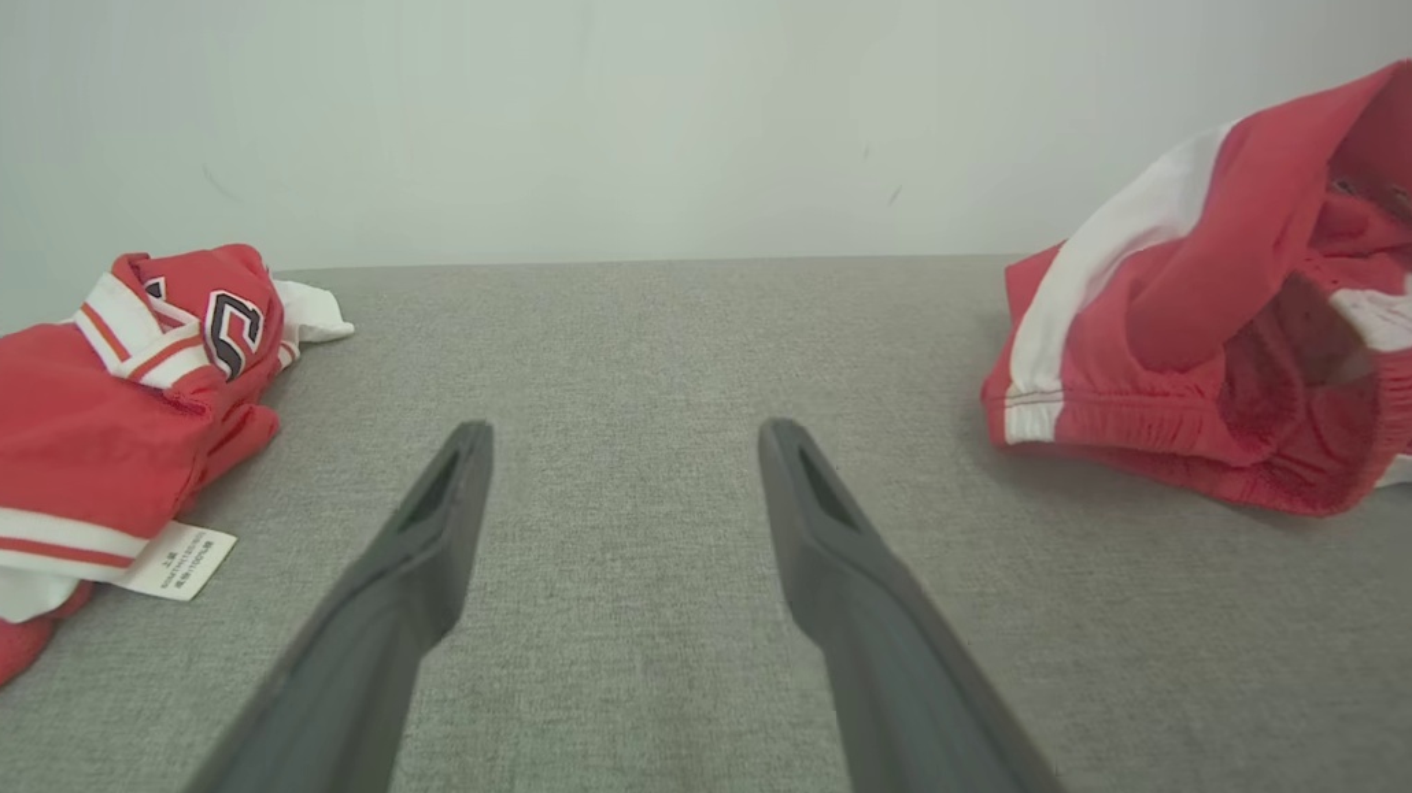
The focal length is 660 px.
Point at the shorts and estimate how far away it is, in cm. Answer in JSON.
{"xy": [1248, 312], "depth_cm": 19.0}
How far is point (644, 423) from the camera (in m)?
0.268
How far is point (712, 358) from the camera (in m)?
0.309
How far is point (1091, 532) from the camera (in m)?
0.220
